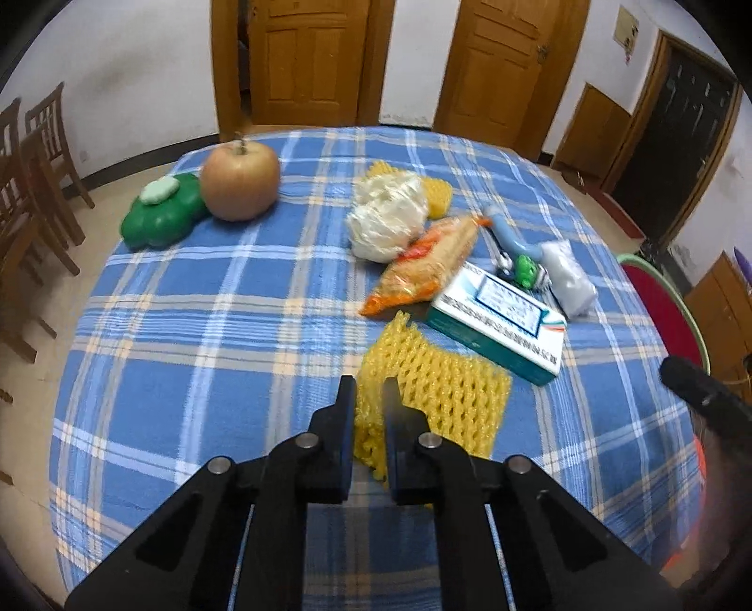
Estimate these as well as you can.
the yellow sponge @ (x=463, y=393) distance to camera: 5.1 inches
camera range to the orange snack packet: 6.2 inches
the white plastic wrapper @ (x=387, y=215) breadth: 2.1 inches
